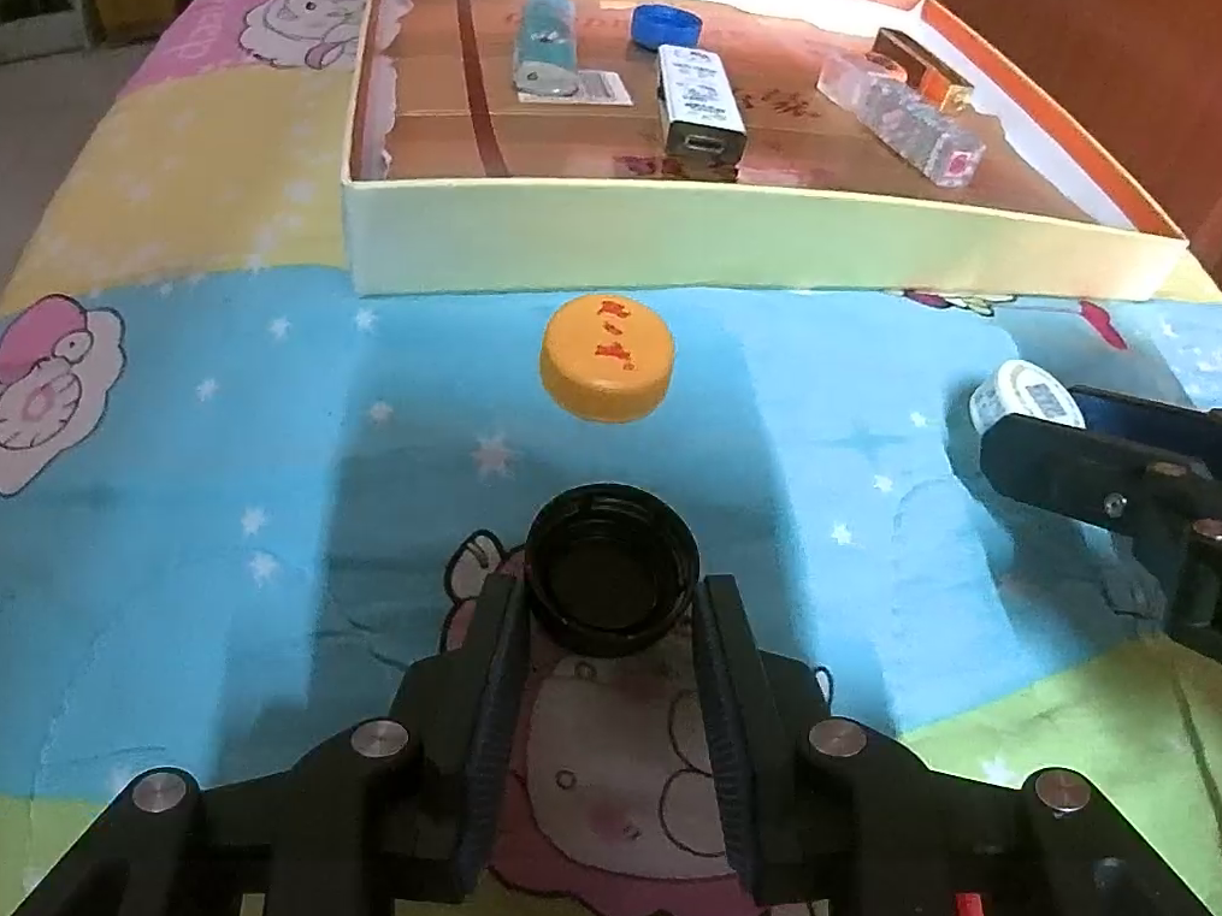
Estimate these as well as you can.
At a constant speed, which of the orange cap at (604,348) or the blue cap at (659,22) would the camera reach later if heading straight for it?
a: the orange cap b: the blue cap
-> b
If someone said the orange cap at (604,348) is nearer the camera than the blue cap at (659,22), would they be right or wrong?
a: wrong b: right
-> b
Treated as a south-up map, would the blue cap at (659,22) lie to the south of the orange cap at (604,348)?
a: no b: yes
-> b
